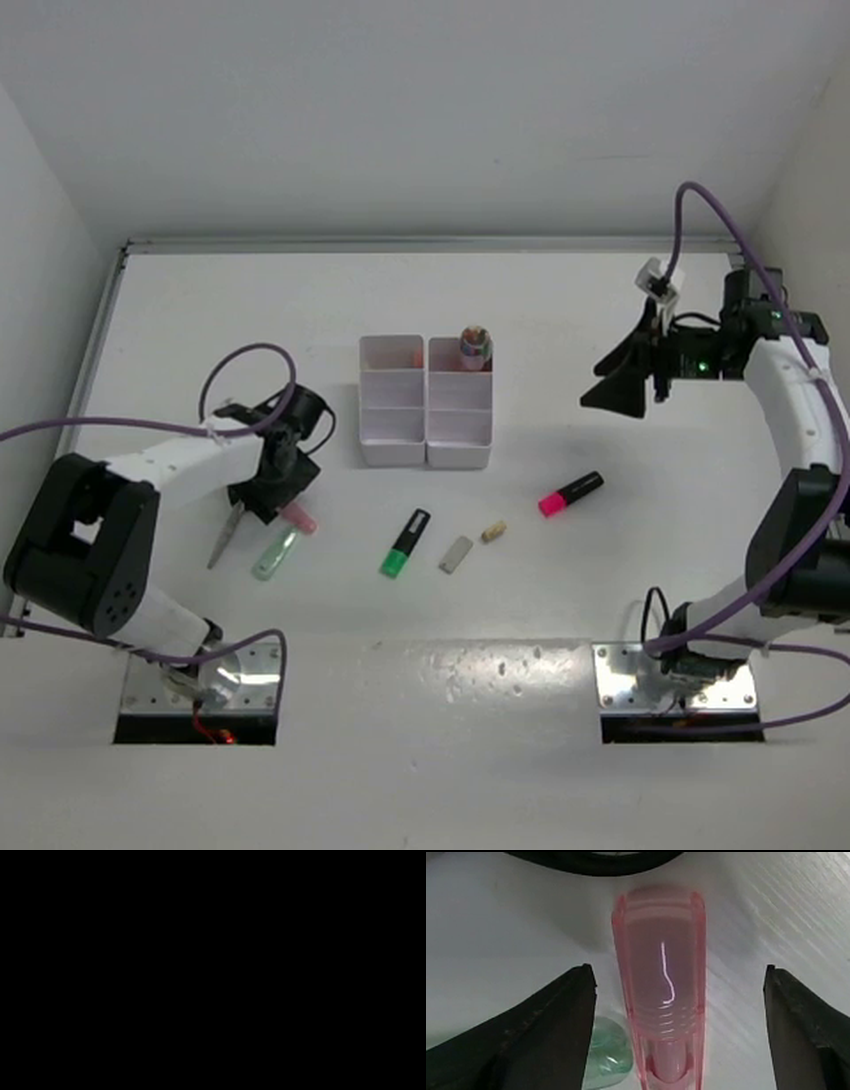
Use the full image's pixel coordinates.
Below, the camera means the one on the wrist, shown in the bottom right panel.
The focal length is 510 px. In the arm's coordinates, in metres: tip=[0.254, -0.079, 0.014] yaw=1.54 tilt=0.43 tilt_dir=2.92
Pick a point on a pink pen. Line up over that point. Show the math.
Pink pen: pixel (660, 992)
Going straight down, the gripper lands at: (676, 969)
Error right in the image ≈ -0.006 m
Error up in the image ≈ -0.008 m
Image right, in the arm's axes = (cos(yaw), sin(yaw)) = (cos(1.54), sin(1.54)) = (0.031, 1.000)
Image up, in the arm's axes = (-sin(yaw), cos(yaw)) = (-1.000, 0.031)
Move = error right × image right + error up × image up = -0.006 × (0.031, 1.000) + (-0.008) × (-1.000, 0.031) = (0.008, -0.006) m
New position = tip + move = (0.254, -0.079) + (0.008, -0.006) = (0.262, -0.085) m
Distance to move = √(0.008² + (-0.006)²) = 0.010 m
Lined up before the move (within 0.02 m)? 0.010 < 0.02, so yes
